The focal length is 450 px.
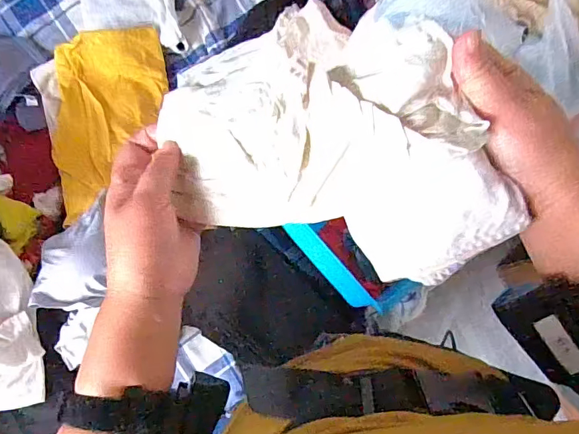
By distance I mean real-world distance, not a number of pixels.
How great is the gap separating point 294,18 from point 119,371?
63.9cm

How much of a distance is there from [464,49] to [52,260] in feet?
1.90

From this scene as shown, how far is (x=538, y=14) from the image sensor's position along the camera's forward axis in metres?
0.60

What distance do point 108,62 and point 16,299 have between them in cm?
40.7

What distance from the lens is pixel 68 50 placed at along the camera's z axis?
2.373 ft

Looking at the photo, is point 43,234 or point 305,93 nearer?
point 305,93

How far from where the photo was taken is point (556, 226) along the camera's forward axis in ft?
0.95

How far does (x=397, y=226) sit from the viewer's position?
30.0 cm

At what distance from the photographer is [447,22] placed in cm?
57.4

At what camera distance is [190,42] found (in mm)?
811

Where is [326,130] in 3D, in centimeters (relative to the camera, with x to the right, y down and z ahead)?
(2.2, -5.4, 29.7)

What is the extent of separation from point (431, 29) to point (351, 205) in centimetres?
11.0

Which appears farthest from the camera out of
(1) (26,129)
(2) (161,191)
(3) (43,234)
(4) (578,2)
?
(1) (26,129)

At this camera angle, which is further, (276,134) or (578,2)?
(578,2)

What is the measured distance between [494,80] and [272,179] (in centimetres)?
14.1

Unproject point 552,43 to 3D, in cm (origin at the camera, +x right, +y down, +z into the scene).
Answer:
(29.7, -19.5, 57.3)

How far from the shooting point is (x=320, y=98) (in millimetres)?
301

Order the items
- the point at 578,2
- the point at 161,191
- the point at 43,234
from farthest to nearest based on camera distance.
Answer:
the point at 43,234
the point at 578,2
the point at 161,191

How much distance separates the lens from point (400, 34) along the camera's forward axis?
28.8 centimetres

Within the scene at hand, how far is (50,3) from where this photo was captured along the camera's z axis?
830 mm

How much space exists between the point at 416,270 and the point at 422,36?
14.2 centimetres

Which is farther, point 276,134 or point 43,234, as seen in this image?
point 43,234

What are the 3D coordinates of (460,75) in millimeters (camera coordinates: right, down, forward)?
(98, -81, 286)
